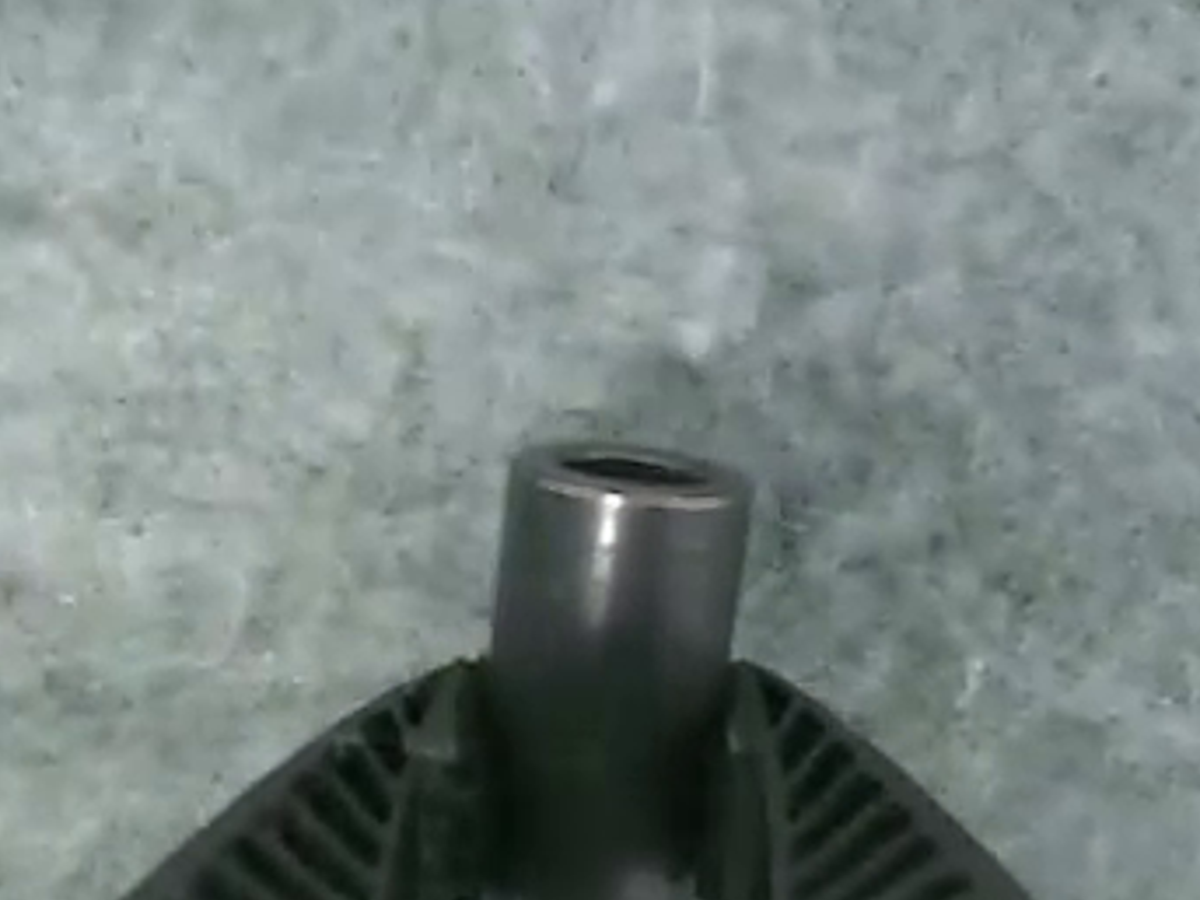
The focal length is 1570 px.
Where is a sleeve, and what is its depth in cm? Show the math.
Pixel: (617, 618)
Edge pixels: (489, 680), (721, 709)
Span in the image = √((721 − 489)² + (709 − 680)²) = 234 px
Real span ≈ 1.9 cm
Depth = focal length × real span / span in the image = 1570 × 1.9 / 234 = 12.7 cm
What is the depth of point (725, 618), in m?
0.125
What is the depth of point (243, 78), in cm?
14.9
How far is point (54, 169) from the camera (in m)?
0.147
